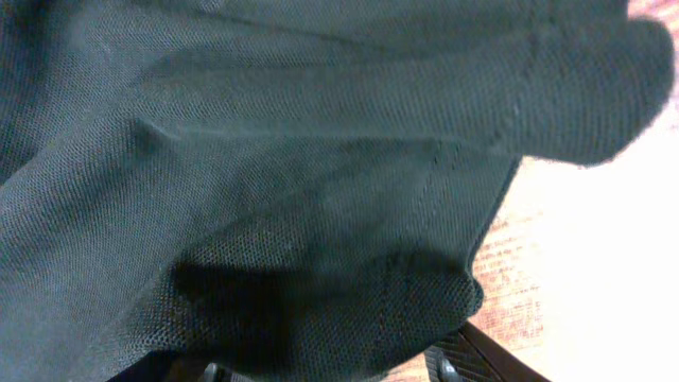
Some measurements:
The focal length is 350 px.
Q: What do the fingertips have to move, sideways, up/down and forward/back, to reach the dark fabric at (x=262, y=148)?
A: Move 20 millimeters to the left, 43 millimeters up and 16 millimeters forward.
